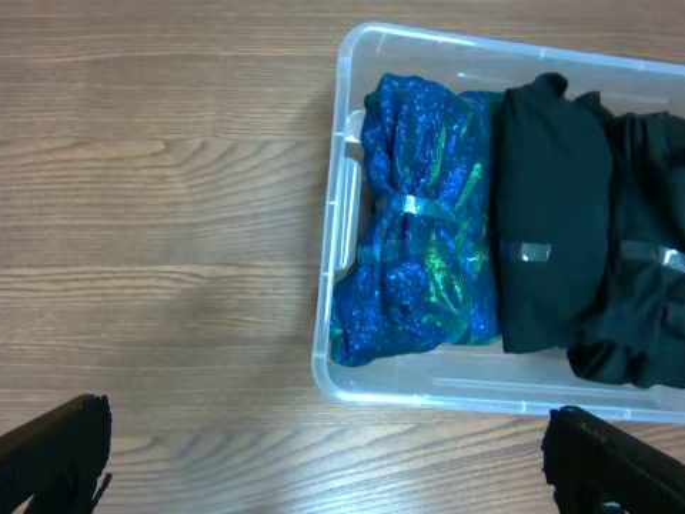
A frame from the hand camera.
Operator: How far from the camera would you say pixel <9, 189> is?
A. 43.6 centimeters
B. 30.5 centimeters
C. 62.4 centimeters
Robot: A.
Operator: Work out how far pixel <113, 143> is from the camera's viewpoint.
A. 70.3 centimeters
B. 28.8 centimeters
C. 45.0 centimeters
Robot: C.
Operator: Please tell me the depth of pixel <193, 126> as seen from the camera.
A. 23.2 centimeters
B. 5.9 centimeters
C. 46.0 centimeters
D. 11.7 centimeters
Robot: C.
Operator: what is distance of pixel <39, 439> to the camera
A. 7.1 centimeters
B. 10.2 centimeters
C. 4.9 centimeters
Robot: A.
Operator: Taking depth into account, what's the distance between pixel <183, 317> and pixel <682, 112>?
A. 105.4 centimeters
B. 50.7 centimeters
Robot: B.
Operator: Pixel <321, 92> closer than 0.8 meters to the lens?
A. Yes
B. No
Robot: A.
